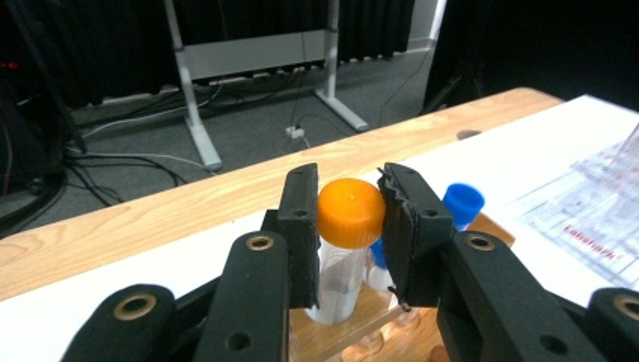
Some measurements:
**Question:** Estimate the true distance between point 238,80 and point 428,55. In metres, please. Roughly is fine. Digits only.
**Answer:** 1.6

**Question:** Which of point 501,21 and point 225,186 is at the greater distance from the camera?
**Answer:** point 501,21

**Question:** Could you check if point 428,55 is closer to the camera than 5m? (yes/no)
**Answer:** yes

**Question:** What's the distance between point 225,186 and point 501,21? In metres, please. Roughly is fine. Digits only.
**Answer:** 1.4

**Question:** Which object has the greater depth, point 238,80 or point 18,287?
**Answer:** point 238,80

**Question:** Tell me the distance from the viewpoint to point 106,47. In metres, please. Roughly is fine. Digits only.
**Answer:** 1.6

